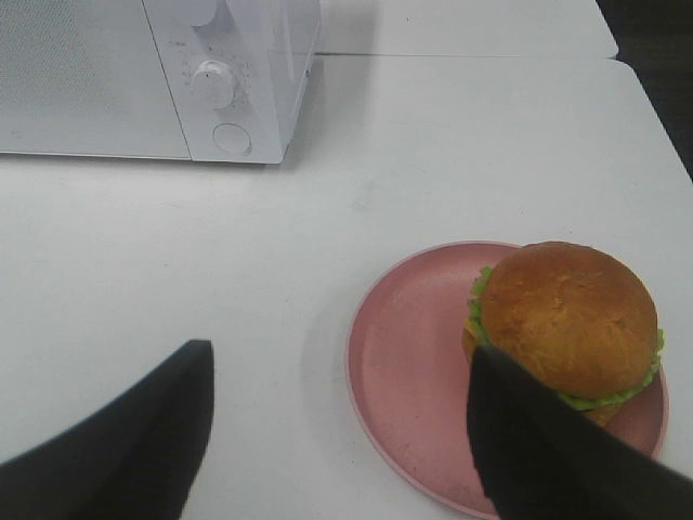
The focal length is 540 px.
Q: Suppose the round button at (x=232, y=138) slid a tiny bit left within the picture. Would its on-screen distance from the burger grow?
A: yes
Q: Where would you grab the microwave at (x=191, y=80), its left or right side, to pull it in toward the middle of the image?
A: right
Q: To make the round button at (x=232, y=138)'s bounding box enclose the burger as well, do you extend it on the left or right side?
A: right
